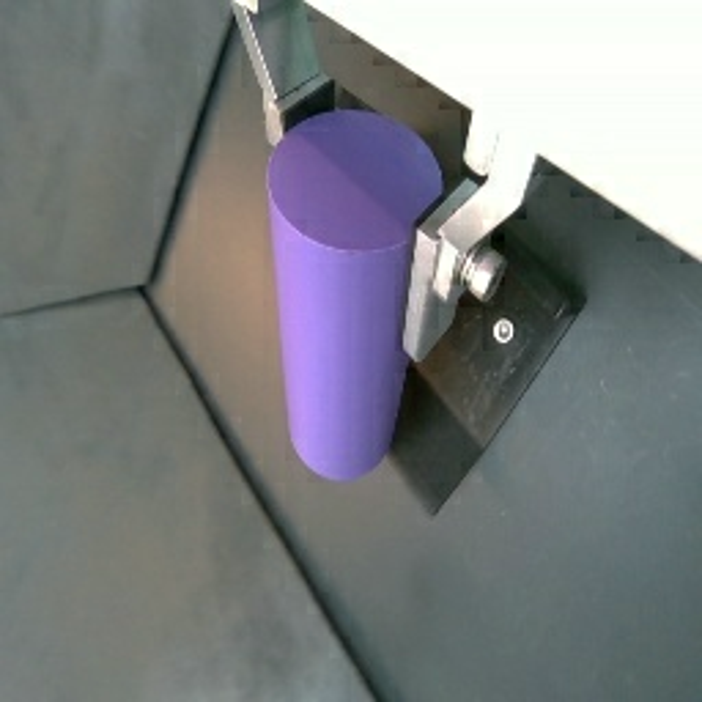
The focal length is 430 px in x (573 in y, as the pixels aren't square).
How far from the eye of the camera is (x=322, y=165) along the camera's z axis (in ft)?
0.40

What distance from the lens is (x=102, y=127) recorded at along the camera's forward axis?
1.125 feet

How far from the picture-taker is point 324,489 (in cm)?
30.4

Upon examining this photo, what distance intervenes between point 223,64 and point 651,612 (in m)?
0.38

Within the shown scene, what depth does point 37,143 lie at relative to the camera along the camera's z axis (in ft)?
1.14

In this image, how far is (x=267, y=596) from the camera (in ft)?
1.00

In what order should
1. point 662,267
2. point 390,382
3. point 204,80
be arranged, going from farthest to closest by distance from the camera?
point 204,80 → point 662,267 → point 390,382

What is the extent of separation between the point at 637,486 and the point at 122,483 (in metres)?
0.35

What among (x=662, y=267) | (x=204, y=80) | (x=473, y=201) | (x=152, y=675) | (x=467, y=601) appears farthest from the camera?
(x=204, y=80)

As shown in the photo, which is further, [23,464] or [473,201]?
[23,464]

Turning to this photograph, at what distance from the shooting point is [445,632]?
259 millimetres

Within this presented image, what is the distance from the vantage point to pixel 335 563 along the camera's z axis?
30.3 centimetres

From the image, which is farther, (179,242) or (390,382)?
(179,242)

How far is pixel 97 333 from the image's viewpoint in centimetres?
39.4

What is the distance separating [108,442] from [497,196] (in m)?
0.36

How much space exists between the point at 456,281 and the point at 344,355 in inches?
1.69

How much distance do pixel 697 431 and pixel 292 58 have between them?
0.20 m

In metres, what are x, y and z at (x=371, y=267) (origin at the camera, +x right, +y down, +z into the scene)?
(0.007, -0.016, 0.111)

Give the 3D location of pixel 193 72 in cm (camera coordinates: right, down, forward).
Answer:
(-11.6, -16.2, 32.9)

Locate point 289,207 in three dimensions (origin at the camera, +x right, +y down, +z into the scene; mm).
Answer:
(-14, -29, 114)

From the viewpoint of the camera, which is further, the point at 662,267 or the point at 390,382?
the point at 662,267

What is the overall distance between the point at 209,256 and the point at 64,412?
162 millimetres

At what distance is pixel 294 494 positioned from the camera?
0.32m
